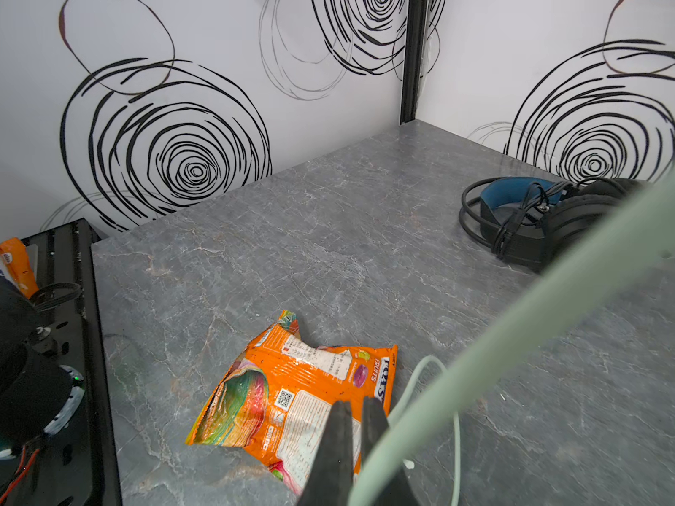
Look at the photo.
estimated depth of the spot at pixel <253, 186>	532 mm
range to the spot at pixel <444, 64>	650 mm
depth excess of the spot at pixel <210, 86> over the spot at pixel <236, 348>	183 mm
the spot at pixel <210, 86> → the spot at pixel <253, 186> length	165 mm
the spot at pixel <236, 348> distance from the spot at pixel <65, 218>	389 mm
